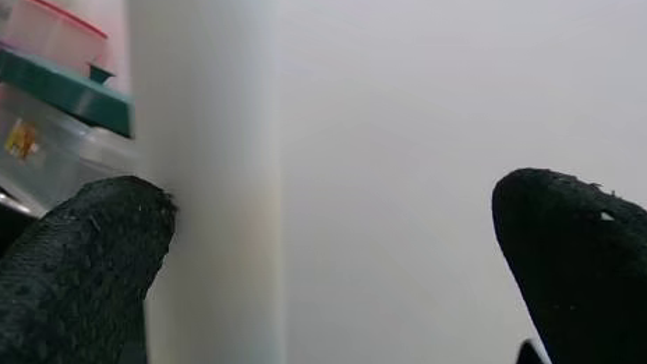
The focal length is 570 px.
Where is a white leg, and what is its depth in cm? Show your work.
Location: (202, 158)
Edges: (137, 145), (278, 141)
Size in the image = √((278 − 137)² + (145 − 141)²) = 141 px
True size ≈ 2.7 cm
Distance from the camera = focal length × true size / size in the image = 570 × 2.7 / 141 = 10.9 cm
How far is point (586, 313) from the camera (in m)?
0.075
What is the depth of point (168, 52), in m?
0.105
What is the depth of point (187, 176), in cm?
10.3
